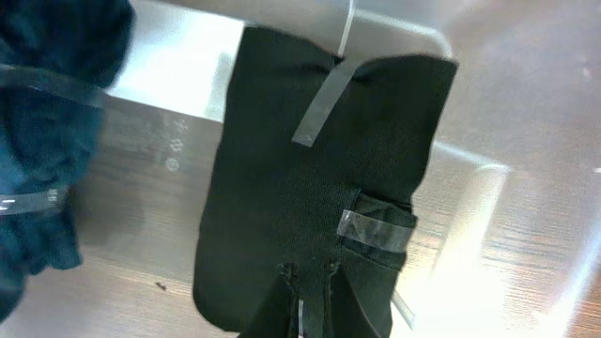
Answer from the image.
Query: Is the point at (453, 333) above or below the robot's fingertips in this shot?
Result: below
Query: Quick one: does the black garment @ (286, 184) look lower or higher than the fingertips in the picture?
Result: higher
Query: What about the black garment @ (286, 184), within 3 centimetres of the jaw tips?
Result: no
